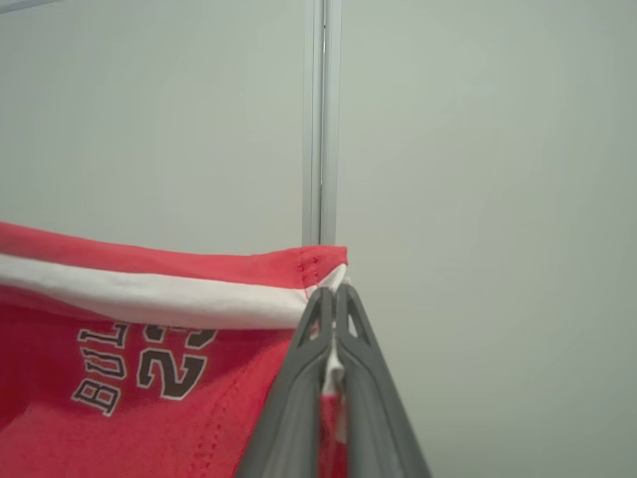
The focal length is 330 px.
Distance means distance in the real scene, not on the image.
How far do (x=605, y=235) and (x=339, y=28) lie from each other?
2.045 feet

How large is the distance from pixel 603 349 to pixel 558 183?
0.317m

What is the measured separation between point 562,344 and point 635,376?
143mm

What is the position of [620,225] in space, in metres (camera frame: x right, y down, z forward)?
(0.537, -0.025, 0.555)

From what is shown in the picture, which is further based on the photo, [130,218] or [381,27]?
[130,218]

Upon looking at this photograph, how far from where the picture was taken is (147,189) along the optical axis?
2.497ft

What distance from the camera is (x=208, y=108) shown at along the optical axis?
71.7 cm

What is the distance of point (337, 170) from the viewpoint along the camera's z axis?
2.186 ft

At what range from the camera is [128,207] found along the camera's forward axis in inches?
30.47

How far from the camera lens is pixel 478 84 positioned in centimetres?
60.1

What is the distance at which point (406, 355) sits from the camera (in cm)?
63.7

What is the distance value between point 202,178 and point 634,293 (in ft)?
2.866

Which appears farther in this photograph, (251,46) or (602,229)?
(251,46)

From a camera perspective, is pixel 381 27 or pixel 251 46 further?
pixel 251 46

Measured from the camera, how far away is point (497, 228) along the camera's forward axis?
0.601 metres

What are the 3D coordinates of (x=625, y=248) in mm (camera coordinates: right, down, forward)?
(549, 16, 553)

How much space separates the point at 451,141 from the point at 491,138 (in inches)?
2.76

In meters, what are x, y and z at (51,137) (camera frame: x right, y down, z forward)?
(-0.645, -0.245, 0.808)

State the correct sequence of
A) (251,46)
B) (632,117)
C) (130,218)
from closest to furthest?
(632,117), (251,46), (130,218)

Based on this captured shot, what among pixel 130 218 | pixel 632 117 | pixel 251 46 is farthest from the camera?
pixel 130 218

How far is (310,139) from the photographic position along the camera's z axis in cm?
67.3

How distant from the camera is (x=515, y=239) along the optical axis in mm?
594

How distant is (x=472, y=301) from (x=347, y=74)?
0.500 metres
